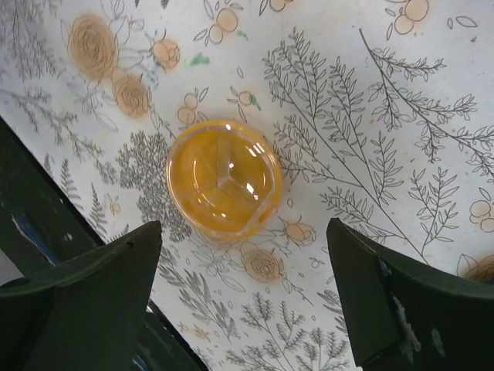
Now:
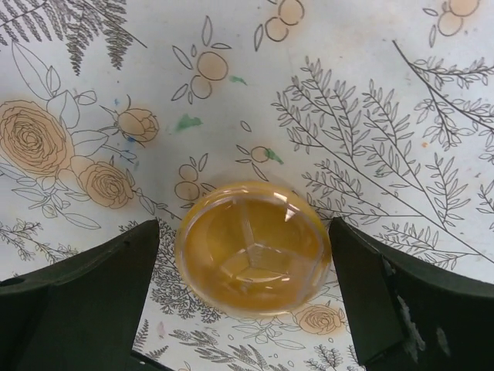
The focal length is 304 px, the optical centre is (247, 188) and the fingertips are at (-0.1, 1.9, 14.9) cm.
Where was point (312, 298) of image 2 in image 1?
[258, 239]
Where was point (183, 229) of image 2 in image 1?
[174, 147]
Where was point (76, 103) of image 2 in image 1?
[129, 27]
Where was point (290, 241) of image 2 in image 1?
[252, 179]
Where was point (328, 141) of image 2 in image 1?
[298, 99]
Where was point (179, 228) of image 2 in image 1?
[172, 146]
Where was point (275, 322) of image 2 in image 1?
[225, 257]
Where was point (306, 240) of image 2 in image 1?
[263, 181]
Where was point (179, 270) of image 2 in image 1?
[165, 183]
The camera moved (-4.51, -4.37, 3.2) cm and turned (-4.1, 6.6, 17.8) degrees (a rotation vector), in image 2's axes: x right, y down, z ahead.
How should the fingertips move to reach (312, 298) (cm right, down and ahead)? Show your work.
In image 1: (258, 239)
Lens distortion: small
With the camera's turn undone = (258, 239) rotated by (4.1, -6.6, -17.8) degrees = (235, 217)
Parallax in y = 217 - 298 = -81 px
Pixels from centre = 217 - 188 = 29 px
Depth = (focal length · move down - pixels from centre · move ahead) / parallax = (304 · (-4.37) - 29 · 3.2) / (-81) = (-1328.48 - 92.8) / (-81) = -1421.28 / (-81) = 17.5 cm
Right of the camera = (x - centre x) · depth / focal length = (312 - 247) · 17.5 / 304 = 3.7 cm
Down from the camera = (y - centre y) · depth / focal length = (298 - 188) · 17.5 / 304 = 6.3 cm
From the fingertips = (right, down, depth) - fingertips = (3.7, 6.3, 17.5) - (-0.1, 1.9, 14.9) = (3.8, 4.4, 2.6) cm
Is that point where the fingertips would close? no
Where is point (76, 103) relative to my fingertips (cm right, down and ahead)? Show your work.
In image 1: (129, 27)
Lens distortion: small
With the camera's turn undone = (129, 27) rotated by (4.1, -6.6, -17.8) degrees = (28, 42)
Parallax in y = 42 - 103 = -61 px
Pixels from centre = 42 - 188 = -146 px
Depth = (focal length · move down - pixels from centre · move ahead) / parallax = (304 · (-4.37) - (-146) · 3.2) / (-61) = (-1328.48 - (-467.2)) / (-61) = -861.28 / (-61) = 14.1 cm
Right of the camera = (x - centre x) · depth / focal length = (76 - 247) · 14.1 / 304 = -7.9 cm
Down from the camera = (y - centre y) · depth / focal length = (103 - 188) · 14.1 / 304 = -3.9 cm
From the fingertips = (right, down, depth) - fingertips = (-7.9, -3.9, 14.1) - (-0.1, 1.9, 14.9) = (-7.8, -5.8, -0.8) cm
Is that point where the fingertips would close? no
